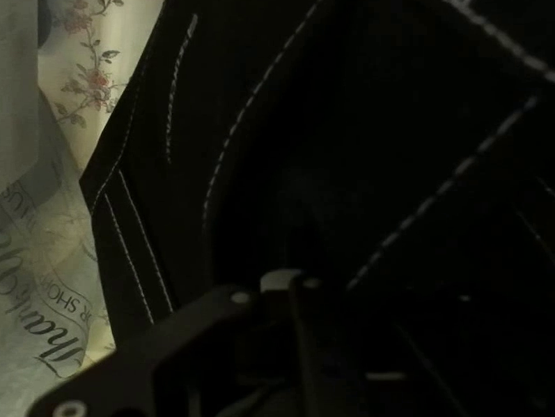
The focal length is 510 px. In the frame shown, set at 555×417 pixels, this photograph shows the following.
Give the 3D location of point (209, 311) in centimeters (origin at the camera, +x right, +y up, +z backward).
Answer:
(-1.5, -2.3, -11.3)

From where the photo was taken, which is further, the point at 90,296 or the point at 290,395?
the point at 90,296

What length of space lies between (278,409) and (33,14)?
29.6 cm

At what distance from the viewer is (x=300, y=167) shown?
170 millimetres

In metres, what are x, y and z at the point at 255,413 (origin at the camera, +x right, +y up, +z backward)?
(-0.004, -0.036, -0.090)

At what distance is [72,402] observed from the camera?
8.5 cm

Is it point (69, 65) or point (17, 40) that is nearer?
point (17, 40)

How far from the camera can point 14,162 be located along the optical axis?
0.32 meters

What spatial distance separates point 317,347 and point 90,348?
1.417 ft

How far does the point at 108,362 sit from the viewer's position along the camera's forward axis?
0.10 metres

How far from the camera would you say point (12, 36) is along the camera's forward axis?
0.28m

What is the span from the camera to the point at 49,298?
43.4 centimetres

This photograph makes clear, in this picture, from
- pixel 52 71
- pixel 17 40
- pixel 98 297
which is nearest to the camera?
pixel 17 40

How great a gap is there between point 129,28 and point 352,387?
15.37 inches

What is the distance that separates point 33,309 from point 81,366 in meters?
0.06

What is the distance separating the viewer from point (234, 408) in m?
0.12

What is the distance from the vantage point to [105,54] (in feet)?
1.37

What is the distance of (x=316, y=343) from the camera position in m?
0.10

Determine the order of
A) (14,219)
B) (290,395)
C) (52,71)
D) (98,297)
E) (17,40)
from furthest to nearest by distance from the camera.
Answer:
(98,297) → (52,71) → (14,219) → (17,40) → (290,395)

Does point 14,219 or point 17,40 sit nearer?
point 17,40

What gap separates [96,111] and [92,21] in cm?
7.9

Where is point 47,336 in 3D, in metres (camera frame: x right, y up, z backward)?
(-0.193, -0.107, -0.413)

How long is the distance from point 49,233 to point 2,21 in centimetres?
22.7
